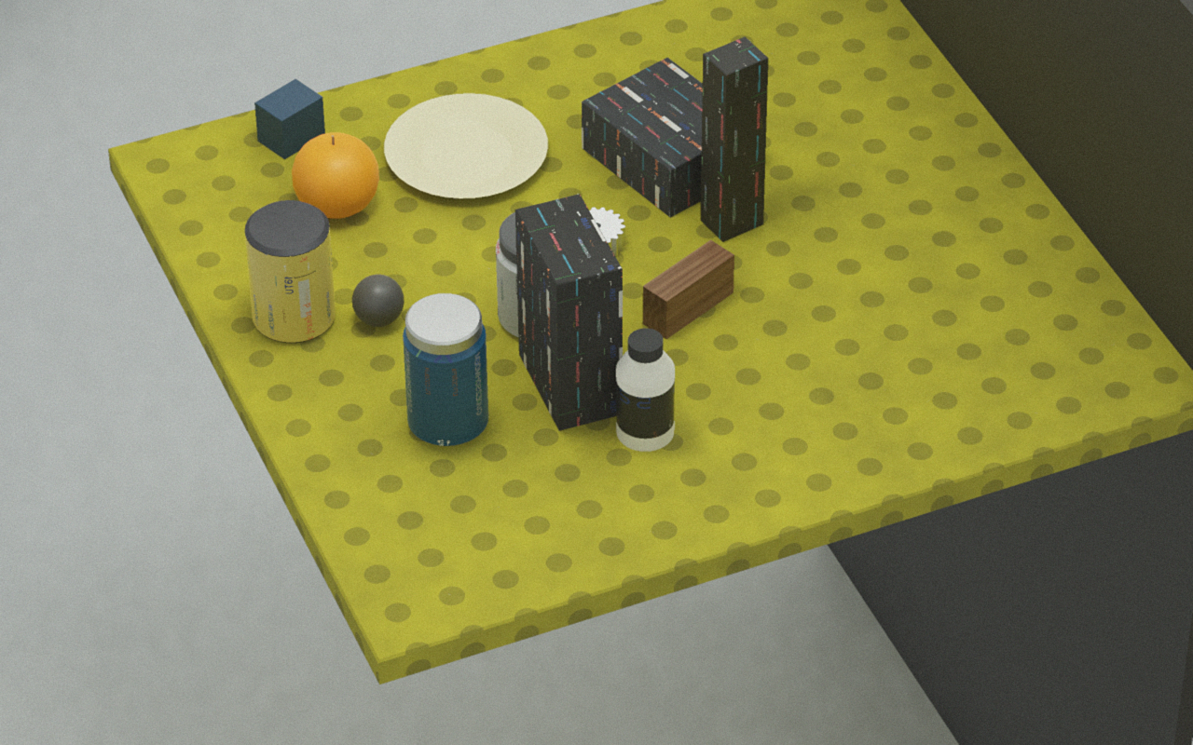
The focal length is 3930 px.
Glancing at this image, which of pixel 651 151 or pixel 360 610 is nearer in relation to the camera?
pixel 360 610

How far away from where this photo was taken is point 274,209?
3.444 metres

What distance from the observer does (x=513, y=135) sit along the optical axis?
3.677 meters

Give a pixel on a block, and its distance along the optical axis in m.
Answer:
[688, 289], 3.465 m

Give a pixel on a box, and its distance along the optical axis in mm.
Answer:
[569,310], 3304 mm

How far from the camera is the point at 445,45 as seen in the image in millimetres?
5156

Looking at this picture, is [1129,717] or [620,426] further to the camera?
[1129,717]

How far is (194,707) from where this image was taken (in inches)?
169.48

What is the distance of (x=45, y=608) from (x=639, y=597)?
1314 mm

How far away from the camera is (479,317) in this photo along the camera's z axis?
332.0cm

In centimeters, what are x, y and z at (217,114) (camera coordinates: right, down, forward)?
(-48.7, -33.2, 505.5)

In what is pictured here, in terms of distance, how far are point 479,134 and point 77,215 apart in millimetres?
1339

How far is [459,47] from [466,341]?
189.1cm

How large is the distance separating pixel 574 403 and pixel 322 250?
26.0cm

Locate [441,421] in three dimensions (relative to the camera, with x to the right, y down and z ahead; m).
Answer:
(-0.132, 0.042, 3.355)

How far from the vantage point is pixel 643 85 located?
11.975 feet

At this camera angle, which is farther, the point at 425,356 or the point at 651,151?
the point at 651,151

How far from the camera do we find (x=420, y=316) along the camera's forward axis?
10.898 feet

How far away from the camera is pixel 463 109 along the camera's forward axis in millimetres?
3700
